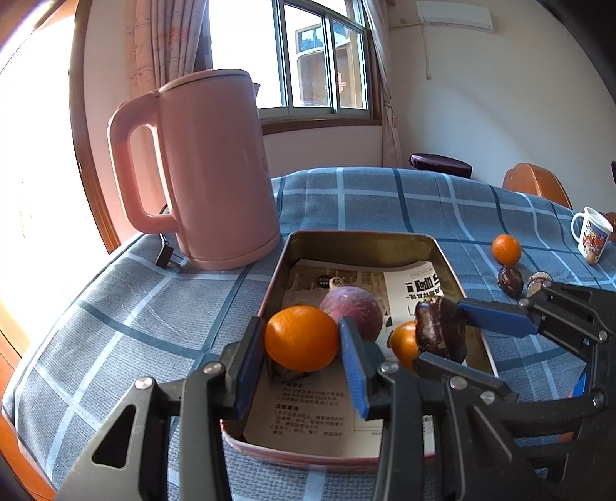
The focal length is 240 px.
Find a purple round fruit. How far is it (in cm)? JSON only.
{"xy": [353, 309], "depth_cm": 14.1}
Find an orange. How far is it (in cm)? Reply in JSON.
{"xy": [301, 338], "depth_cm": 10.9}
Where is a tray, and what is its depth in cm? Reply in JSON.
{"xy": [359, 239], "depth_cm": 23.1}
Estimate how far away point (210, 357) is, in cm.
17.1
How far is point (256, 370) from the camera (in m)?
0.094
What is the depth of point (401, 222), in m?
0.337
